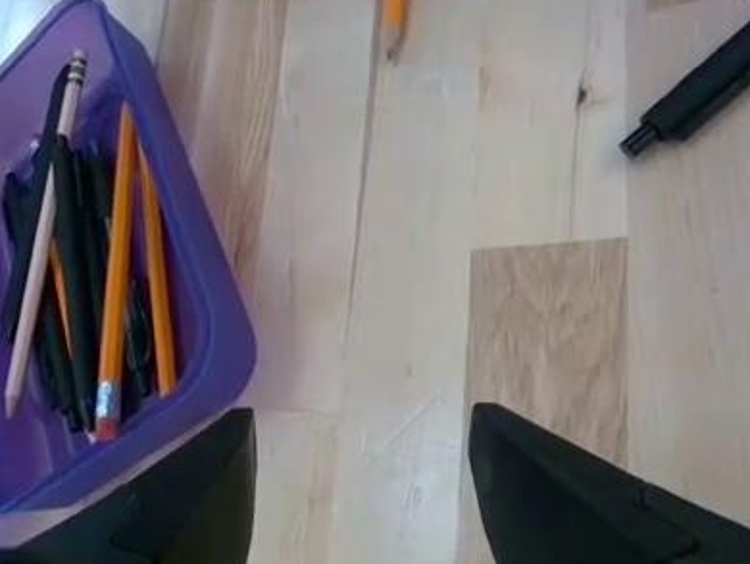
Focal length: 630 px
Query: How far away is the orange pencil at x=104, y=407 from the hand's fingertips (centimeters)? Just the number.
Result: 13
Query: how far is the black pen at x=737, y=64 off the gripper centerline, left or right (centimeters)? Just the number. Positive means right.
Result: 11
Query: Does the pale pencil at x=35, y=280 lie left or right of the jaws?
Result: left
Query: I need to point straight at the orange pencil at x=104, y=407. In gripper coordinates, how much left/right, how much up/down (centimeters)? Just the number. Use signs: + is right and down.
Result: -8, 4
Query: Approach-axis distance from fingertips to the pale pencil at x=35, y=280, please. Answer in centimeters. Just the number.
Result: 19
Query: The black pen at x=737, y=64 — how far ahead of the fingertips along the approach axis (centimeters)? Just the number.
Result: 9
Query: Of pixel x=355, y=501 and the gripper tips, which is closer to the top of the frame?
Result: the gripper tips
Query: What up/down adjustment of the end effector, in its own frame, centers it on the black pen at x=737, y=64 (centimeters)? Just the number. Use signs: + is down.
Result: -7
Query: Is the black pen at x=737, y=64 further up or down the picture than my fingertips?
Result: up
